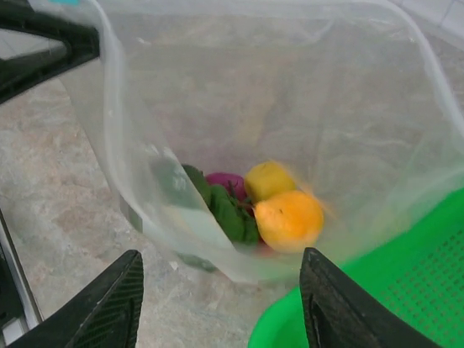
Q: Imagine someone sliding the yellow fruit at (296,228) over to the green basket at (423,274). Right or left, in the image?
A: right
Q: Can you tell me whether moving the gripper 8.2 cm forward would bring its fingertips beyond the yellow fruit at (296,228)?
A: no
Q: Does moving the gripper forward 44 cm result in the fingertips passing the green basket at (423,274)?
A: yes
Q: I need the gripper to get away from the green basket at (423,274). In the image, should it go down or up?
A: up
